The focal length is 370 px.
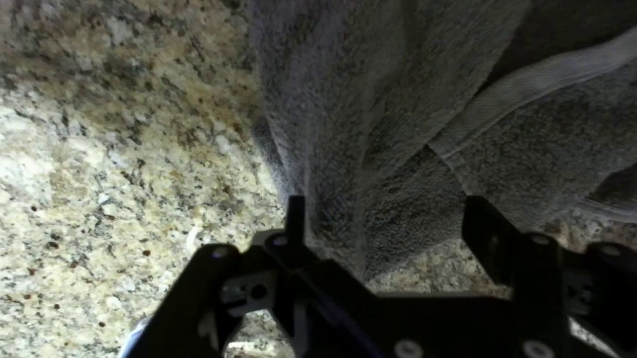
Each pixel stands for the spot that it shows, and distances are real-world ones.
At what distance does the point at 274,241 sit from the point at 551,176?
175 mm

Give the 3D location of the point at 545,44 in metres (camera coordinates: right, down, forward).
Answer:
(0.122, -0.073, 0.199)

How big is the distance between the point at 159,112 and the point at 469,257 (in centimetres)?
25.1

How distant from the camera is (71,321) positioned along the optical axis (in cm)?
27.4

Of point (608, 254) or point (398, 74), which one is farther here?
point (398, 74)

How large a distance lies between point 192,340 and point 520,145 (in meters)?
0.198

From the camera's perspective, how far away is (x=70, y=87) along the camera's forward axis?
21.2 centimetres

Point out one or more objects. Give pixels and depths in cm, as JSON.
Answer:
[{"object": "grey towel", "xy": [378, 99], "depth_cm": 17.9}, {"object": "speckled countertop", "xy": [99, 199], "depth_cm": 24.1}]

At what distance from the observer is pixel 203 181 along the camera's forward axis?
0.245 m

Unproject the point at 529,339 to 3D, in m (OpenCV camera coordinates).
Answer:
(0.041, 0.031, 0.071)

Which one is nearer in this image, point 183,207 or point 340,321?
point 340,321

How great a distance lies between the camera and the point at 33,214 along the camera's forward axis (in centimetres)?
24.0

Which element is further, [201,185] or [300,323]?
[201,185]

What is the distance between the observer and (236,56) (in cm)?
21.7

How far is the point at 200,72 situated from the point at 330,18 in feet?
0.315

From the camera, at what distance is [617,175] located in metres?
0.223

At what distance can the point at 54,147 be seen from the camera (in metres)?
0.225

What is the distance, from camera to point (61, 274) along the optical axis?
25.9 cm
